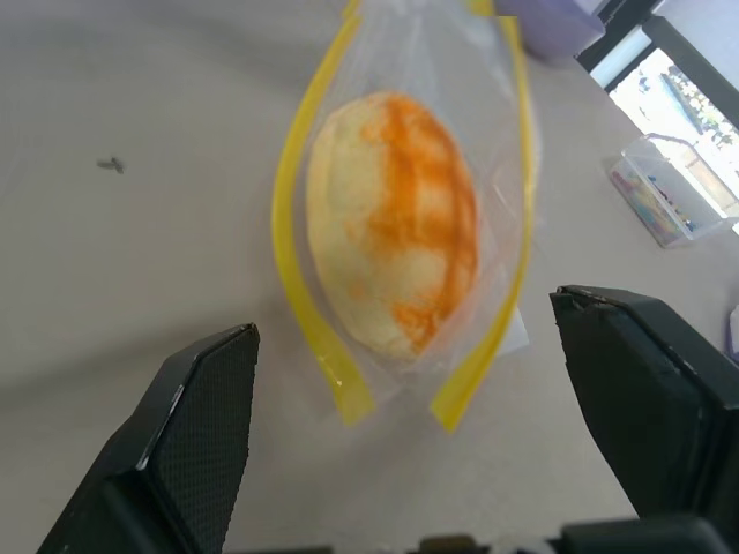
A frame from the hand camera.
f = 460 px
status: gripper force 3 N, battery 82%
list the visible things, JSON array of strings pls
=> ["bread-like item with orange markings", "clear plastic bag with yellow edges", "black gripper fingers", "clear plastic container with small colourful items", "light purple object", "small dark speck", "light grey surface"]
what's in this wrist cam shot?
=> A bread-like item with orange markings in a clear bag with yellow edges sits between two black gripper fingers, over a light grey surface with a clear plastic container in the background.
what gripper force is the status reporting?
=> The gripper force is reported as 3 N.
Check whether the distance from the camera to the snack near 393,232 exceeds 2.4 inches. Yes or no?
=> Yes
